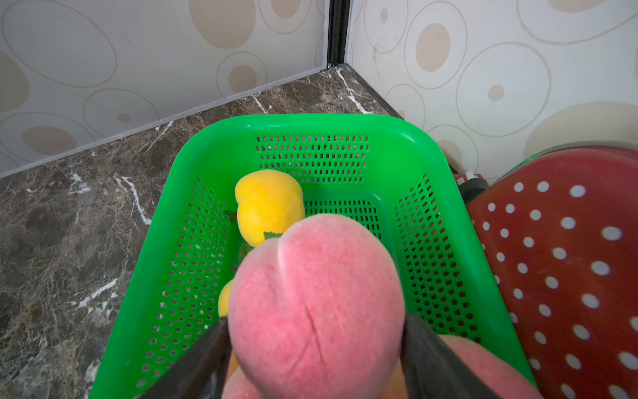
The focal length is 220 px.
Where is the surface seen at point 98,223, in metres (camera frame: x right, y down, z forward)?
(-0.282, 0.031, 0.286)

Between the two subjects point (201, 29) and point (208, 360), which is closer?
point (208, 360)

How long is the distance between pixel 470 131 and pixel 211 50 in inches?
17.51

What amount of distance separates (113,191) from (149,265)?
8.74 inches

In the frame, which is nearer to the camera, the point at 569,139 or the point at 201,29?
the point at 569,139

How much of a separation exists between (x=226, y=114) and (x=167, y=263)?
28.5cm

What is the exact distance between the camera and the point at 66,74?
326 millimetres

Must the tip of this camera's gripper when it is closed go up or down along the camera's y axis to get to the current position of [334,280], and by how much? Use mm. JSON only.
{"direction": "up", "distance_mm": 26}

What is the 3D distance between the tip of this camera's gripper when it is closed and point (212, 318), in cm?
17.4

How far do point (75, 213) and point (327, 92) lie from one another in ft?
1.361

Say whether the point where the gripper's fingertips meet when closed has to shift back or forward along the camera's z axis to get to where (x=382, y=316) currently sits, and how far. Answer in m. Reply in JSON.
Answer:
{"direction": "back", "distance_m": 0.023}

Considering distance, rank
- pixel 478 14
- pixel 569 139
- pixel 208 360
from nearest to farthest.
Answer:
pixel 208 360
pixel 569 139
pixel 478 14

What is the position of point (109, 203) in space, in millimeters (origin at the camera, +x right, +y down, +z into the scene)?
(-280, 7, 300)

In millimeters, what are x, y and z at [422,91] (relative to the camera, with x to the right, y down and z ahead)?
(175, -163, 371)

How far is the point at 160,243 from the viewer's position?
0.175 metres

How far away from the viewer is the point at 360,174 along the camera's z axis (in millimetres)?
296

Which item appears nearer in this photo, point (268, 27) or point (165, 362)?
point (165, 362)

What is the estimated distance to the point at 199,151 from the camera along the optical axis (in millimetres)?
222

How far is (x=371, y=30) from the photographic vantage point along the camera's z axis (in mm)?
414

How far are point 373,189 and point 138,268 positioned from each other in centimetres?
25.6

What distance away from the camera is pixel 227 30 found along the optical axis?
1.269 ft

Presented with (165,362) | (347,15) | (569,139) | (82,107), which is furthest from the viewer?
(347,15)

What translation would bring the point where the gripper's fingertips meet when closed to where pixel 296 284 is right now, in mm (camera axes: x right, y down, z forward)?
(-7, -24, -23)

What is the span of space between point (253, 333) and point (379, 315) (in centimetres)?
4.0

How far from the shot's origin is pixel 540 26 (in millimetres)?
228

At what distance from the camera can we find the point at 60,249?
0.269m

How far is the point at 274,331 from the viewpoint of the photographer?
6.7cm
